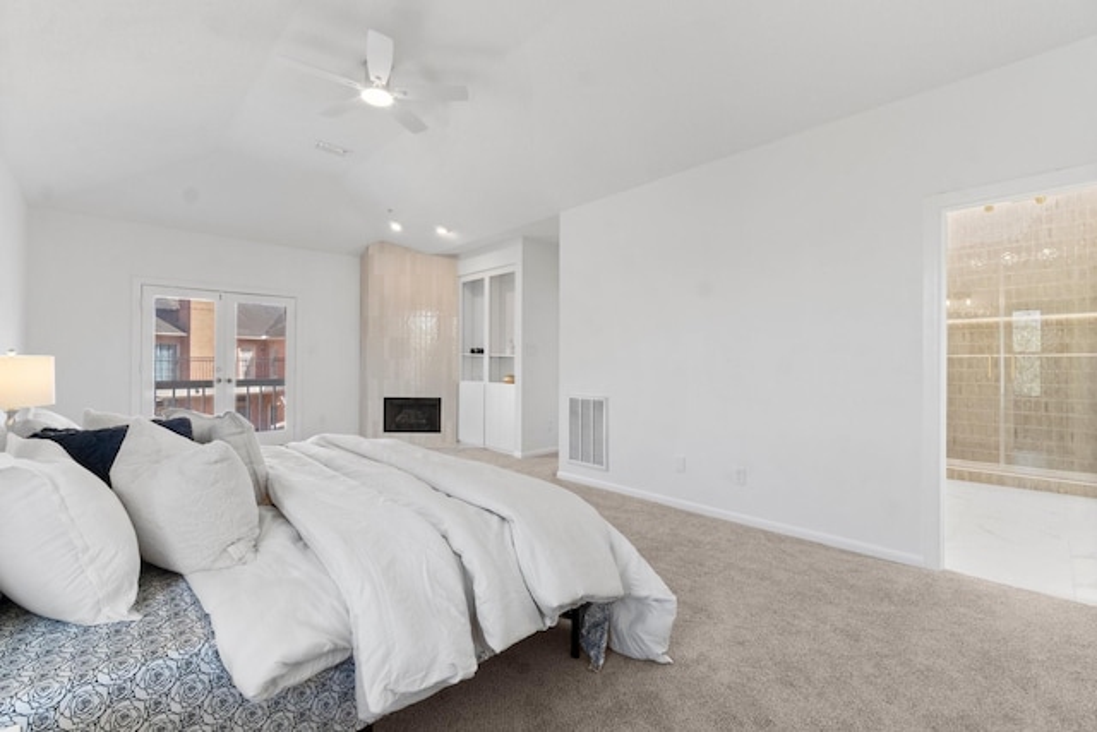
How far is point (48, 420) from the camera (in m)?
2.22
